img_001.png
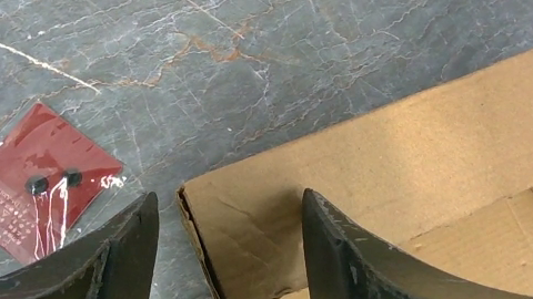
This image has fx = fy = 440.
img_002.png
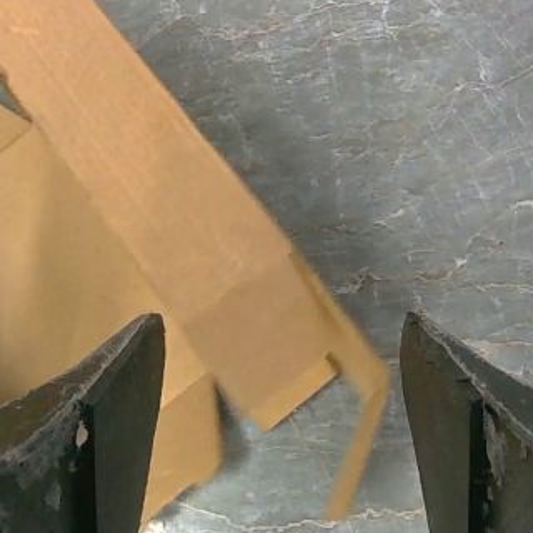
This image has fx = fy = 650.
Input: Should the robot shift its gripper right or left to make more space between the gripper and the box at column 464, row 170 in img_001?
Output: left
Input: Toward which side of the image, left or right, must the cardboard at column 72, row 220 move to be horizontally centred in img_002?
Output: right
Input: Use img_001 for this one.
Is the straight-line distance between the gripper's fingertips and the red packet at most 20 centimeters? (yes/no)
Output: yes
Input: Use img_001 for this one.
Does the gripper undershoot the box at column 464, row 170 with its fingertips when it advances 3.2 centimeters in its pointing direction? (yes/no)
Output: no
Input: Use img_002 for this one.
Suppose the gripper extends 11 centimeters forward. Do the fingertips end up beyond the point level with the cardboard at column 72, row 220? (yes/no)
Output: no
